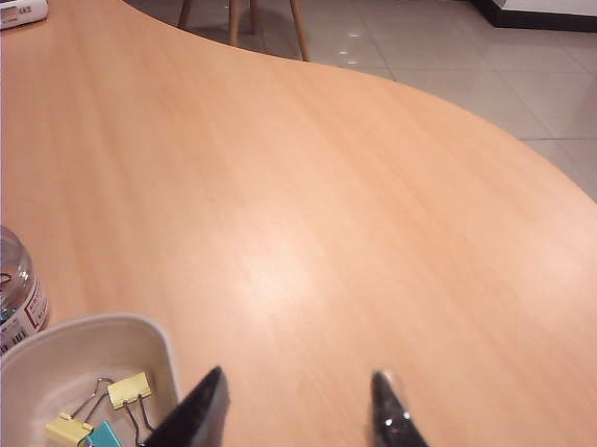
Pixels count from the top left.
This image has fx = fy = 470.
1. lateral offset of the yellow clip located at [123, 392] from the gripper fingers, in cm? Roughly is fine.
left by 15 centimetres
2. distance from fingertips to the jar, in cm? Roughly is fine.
33 centimetres
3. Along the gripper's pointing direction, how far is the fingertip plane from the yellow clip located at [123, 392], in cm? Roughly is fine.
15 centimetres
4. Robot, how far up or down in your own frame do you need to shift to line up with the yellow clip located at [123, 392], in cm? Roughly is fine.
down by 21 centimetres
